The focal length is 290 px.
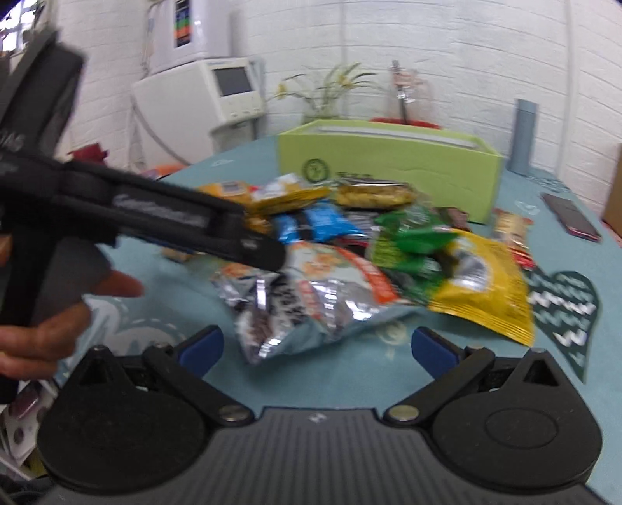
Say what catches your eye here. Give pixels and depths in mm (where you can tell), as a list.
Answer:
- open-topped lime-green box [389,163]: 323 mm
- green pack [408,249]: 200 mm
- silver-and-orange bag [311,299]: 154 mm
- phone [572,218]
- blue pack [315,223]: 228 mm
- yellow bag [486,295]: 166 mm

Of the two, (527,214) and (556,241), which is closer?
(556,241)

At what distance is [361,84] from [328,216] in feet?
2.19

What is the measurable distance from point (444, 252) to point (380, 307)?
74 mm

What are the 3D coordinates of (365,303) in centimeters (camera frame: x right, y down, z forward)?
(2.6, 2.7, 17.0)

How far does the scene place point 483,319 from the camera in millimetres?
169

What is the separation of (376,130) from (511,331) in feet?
1.26

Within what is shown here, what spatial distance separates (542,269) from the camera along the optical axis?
0.24 meters

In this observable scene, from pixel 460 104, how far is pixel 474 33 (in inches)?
8.75

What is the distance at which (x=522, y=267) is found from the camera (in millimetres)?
246

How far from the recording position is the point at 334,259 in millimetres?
185

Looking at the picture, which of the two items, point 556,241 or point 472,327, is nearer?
point 472,327

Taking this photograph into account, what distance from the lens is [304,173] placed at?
0.36 meters

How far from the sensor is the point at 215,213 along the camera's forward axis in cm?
9.8

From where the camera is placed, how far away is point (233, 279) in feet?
0.62

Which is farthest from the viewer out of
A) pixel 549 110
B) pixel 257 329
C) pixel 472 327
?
pixel 549 110

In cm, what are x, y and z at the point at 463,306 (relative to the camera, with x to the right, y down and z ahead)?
(9.4, 3.1, 17.3)

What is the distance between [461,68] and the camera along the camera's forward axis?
588 millimetres
